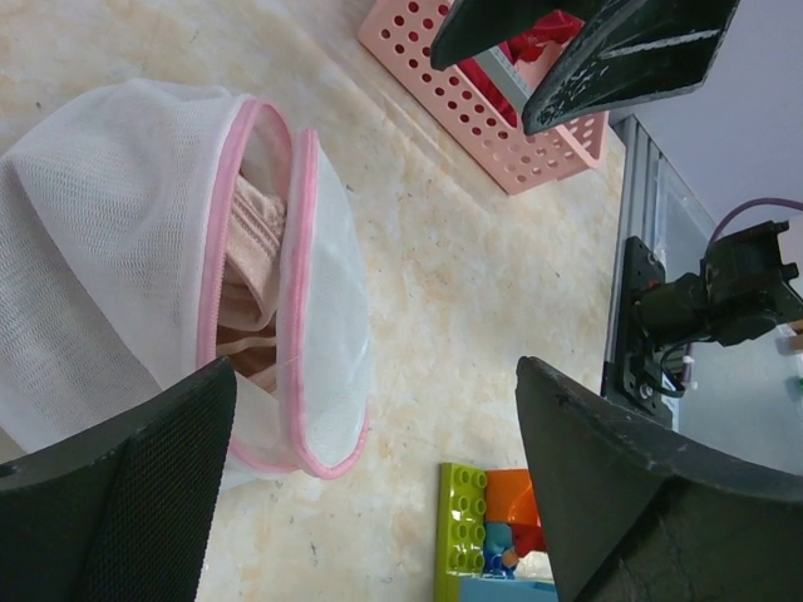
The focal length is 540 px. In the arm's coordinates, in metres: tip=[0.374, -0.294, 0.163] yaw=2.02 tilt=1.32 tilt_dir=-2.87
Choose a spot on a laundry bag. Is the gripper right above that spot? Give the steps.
Laundry bag: at (147, 251)
Spot straight below the gripper: (304, 397)
Offset right in the image ≈ -0.058 m
Offset up in the image ≈ 0.032 m
Image right, in the arm's axes = (cos(yaw), sin(yaw)) = (cos(2.02), sin(2.02)) = (-0.434, 0.901)
Image up, in the arm's axes = (-sin(yaw), cos(yaw)) = (-0.901, -0.434)
Move = offset right × image right + offset up × image up = -0.058 × (-0.434, 0.901) + 0.032 × (-0.901, -0.434) = (-0.004, -0.066) m
New position = tip + move = (0.374, -0.294) + (-0.004, -0.066) = (0.370, -0.360) m
Length of the move = √((-0.004)² + (-0.066)²) = 0.066 m
Lined up (within 0.02 m)? 0.066 ≥ 0.02, so no
